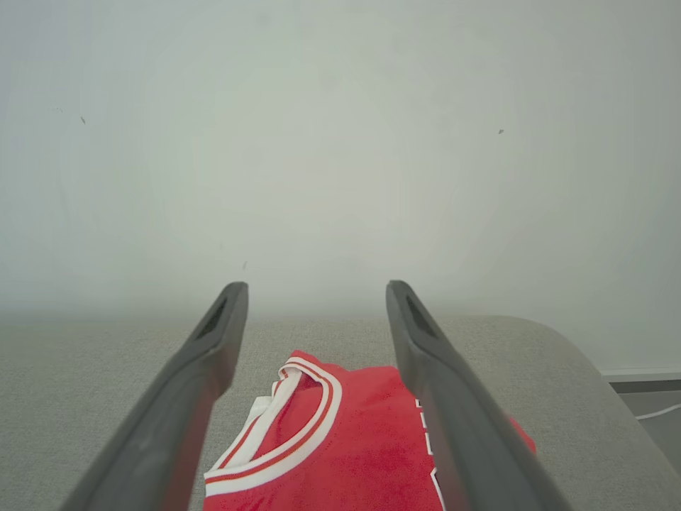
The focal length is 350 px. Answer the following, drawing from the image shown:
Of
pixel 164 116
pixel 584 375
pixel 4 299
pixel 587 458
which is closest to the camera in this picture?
pixel 587 458

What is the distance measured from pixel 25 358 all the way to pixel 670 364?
3.500ft

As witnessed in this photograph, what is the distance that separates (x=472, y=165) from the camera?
1.589ft

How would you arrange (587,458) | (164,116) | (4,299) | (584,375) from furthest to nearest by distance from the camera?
(4,299) > (164,116) > (584,375) > (587,458)

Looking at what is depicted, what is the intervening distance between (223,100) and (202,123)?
44 millimetres

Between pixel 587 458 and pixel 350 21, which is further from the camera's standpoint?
pixel 350 21

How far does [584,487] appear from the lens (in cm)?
27.2

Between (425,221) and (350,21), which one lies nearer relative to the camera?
(350,21)

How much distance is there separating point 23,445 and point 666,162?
0.814 metres

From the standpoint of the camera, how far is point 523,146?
1.543 ft

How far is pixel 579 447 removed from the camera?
0.991 ft

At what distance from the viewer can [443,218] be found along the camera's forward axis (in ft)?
1.724

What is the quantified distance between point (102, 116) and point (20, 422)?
388 millimetres

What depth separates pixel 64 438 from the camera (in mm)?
300

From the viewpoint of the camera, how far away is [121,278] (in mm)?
601

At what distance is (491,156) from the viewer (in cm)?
47.8

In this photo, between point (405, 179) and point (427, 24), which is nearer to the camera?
point (427, 24)

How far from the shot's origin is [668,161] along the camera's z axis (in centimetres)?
47.4

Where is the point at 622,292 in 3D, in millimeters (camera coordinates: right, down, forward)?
(466, 62, 581)

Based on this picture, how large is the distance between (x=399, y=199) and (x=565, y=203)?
0.784ft

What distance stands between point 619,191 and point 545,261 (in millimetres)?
137

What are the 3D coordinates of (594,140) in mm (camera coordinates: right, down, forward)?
(336, -152, 464)

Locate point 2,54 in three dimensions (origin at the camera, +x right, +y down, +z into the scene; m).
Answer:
(-0.450, -0.269, 0.420)
